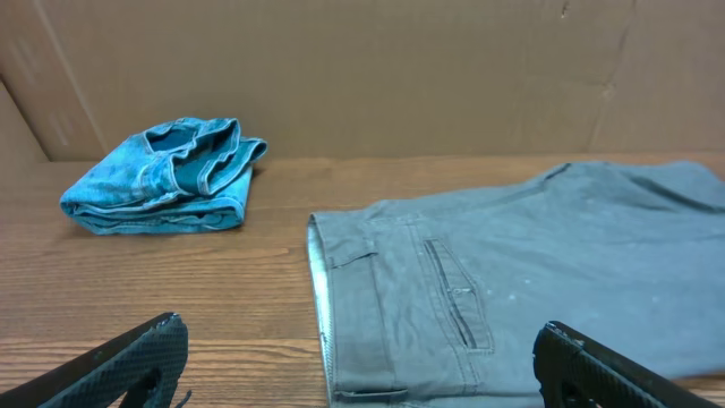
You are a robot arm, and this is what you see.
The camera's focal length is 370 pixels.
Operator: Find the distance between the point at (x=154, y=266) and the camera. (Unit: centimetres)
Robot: 38.1 centimetres
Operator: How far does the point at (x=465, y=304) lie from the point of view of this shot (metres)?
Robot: 0.310 metres
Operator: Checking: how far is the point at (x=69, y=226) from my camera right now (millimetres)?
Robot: 454 millimetres
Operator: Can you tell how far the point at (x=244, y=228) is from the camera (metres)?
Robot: 0.441 metres
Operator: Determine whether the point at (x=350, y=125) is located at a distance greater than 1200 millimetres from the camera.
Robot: No
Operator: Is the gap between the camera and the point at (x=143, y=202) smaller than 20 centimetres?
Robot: No
